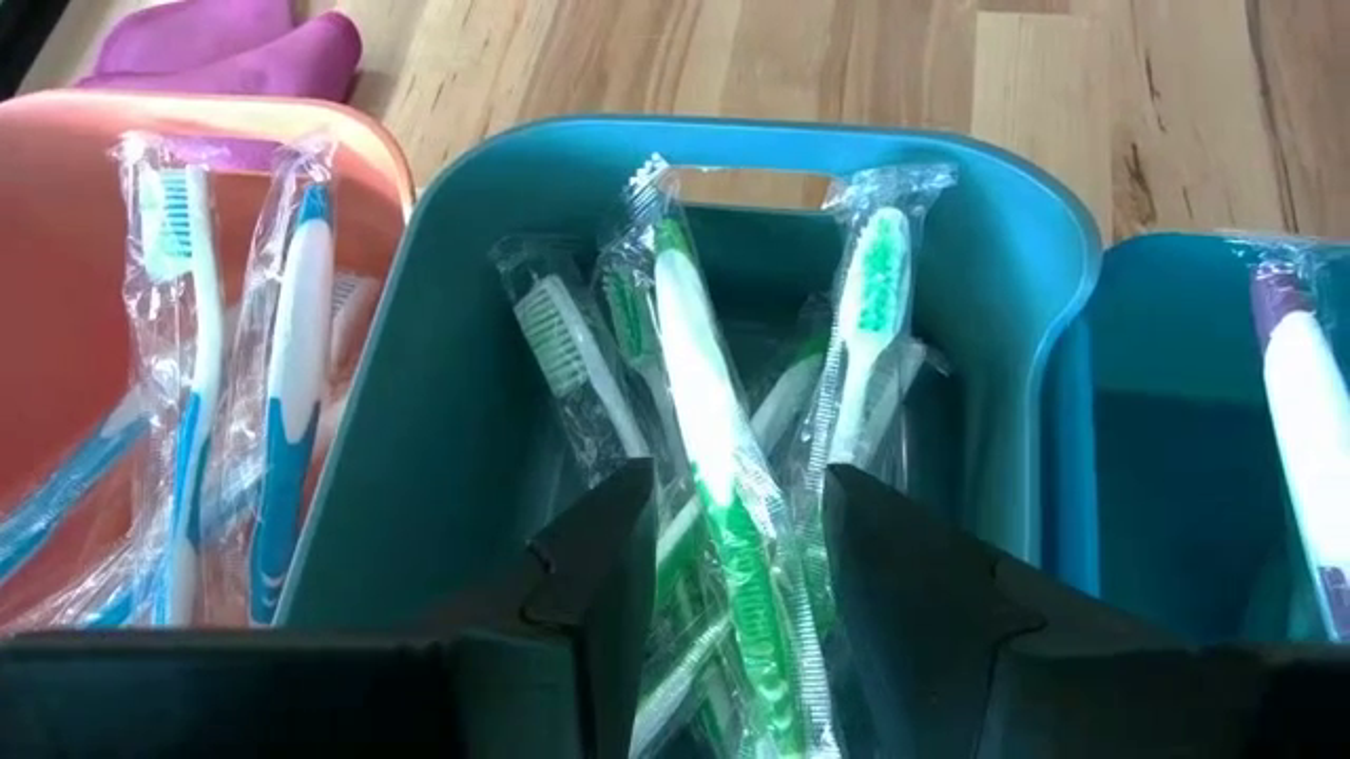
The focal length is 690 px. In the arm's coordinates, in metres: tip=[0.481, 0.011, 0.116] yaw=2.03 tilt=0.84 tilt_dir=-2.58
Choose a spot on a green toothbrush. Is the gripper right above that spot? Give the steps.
Green toothbrush: at (707, 456)
Where the gripper would land: (750, 554)
Offset right in the picture ≈ -0.008 m
Offset up in the picture ≈ 0.021 m
Picture right, in the arm's axes = (cos(yaw), sin(yaw)) = (cos(2.03), sin(2.03)) = (-0.443, 0.896)
Picture up, in the arm's axes = (-sin(yaw), cos(yaw)) = (-0.896, -0.443)
Move = offset right × picture right + offset up × picture up = -0.008 × (-0.443, 0.896) + 0.021 × (-0.896, -0.443) = (-0.015, -0.016) m
Goal = tip + move = (0.481, 0.011) + (-0.015, -0.016) = (0.466, -0.005) m
Distance to move = √((-0.015)² + (-0.016)²) = 0.022 m
Lined up (within 0.02 m)? 0.022 ≥ 0.02, so no
